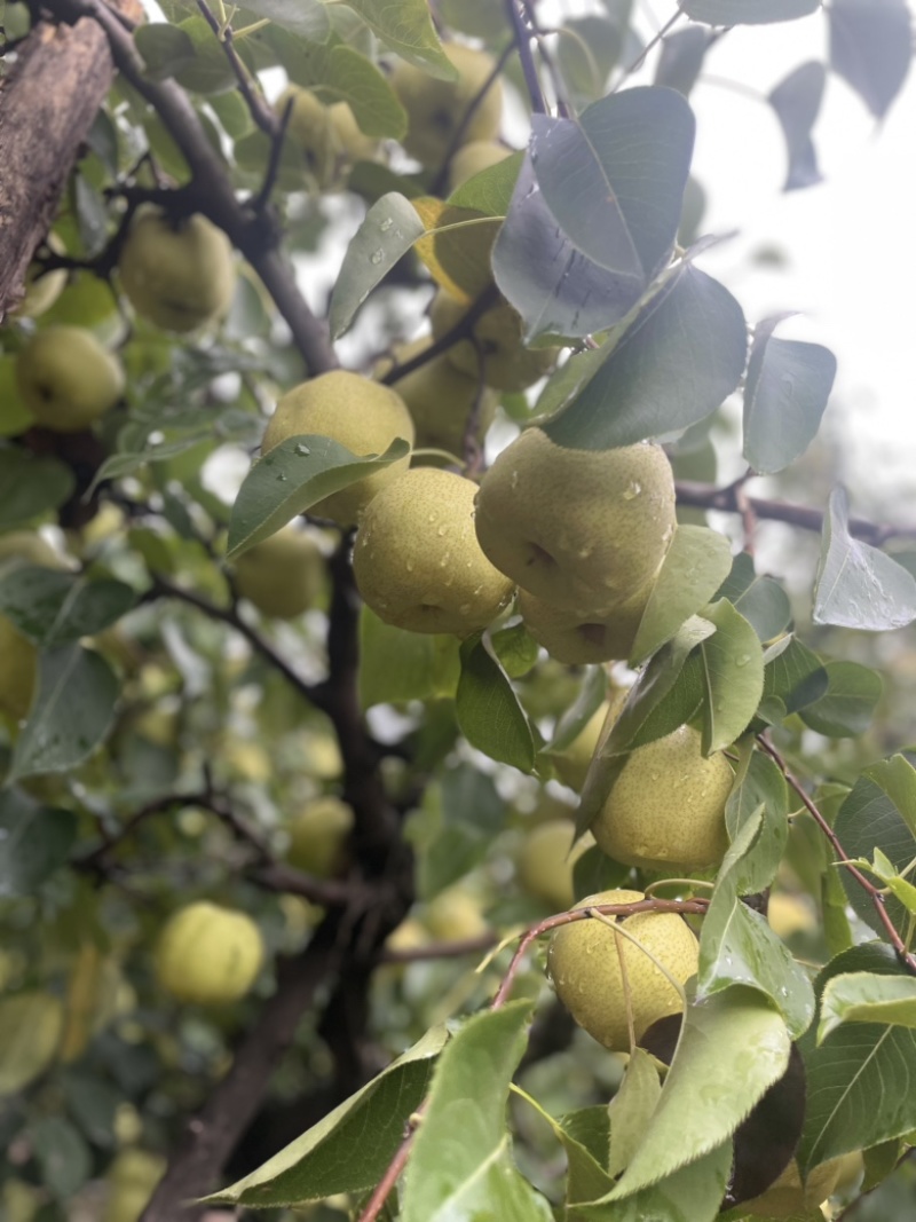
**Question:** open gripper how much for the yellow-green pear near (578, 521)?
[a] 0.034 meters [b] 0.008 meters [c] 0.017 meters [d] 0.070 meters
**Answer:** [d]

**Question:** Using depth, how far is the drooping leaf near (345, 1138) from the dark green leaf near (295, 486)?
[a] 0.227 meters [b] 0.389 meters
**Answer:** [a]

